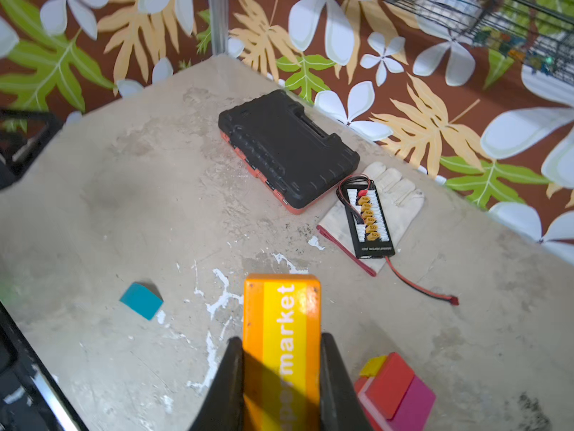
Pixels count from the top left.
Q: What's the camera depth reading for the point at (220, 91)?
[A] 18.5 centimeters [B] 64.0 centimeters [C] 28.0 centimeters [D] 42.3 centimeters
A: [B]
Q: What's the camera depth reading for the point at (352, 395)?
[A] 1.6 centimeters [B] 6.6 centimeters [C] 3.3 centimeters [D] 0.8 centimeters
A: [B]
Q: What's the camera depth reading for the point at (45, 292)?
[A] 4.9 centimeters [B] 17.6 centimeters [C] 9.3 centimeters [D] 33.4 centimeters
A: [D]
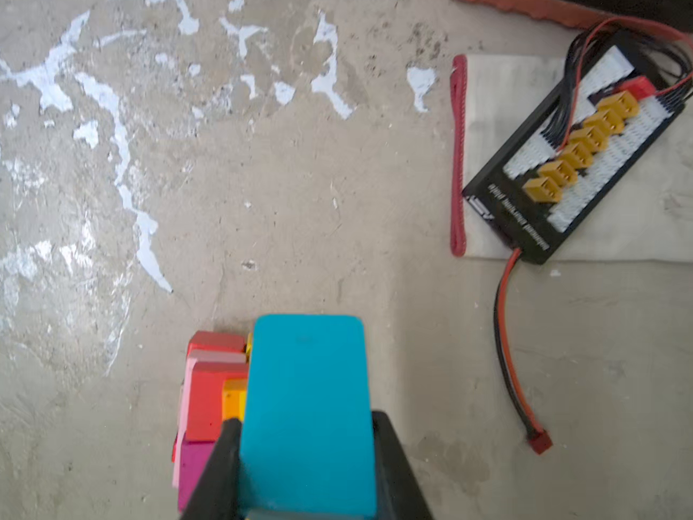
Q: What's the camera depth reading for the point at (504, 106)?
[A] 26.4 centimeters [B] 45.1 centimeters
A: [A]
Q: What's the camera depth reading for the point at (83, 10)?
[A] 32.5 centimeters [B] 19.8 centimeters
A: [B]
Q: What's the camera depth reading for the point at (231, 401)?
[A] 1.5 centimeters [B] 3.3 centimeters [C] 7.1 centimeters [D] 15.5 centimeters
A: [D]
